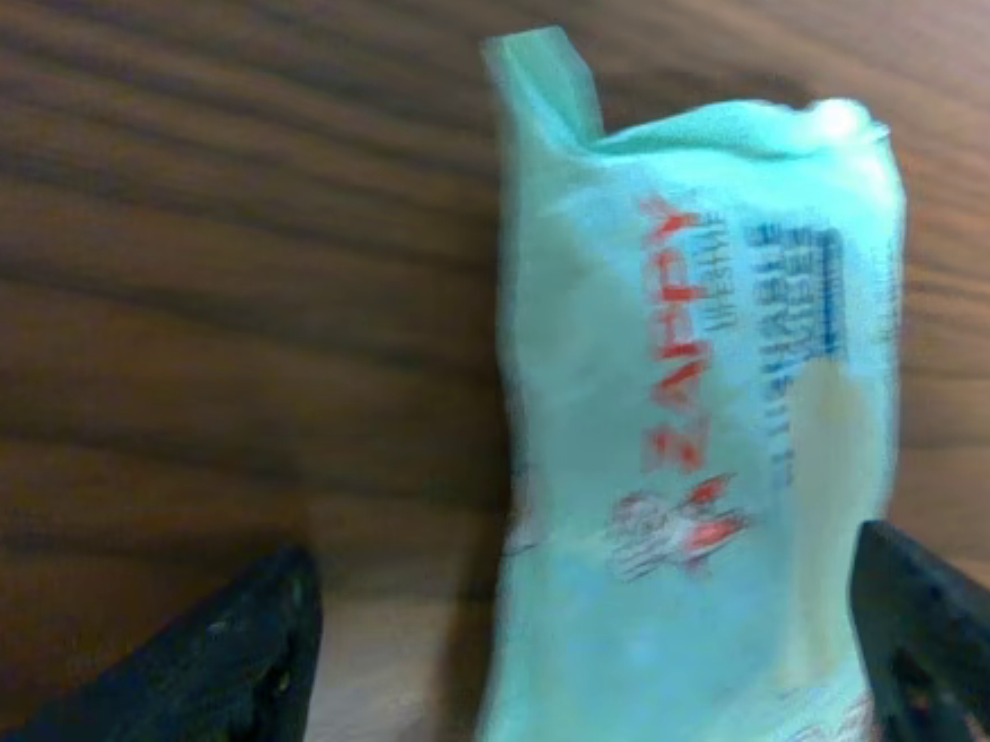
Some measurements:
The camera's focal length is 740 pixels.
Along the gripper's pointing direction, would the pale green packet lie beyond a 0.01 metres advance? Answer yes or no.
Yes.
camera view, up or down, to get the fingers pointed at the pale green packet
Looks like up.
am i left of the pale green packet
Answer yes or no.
Yes.
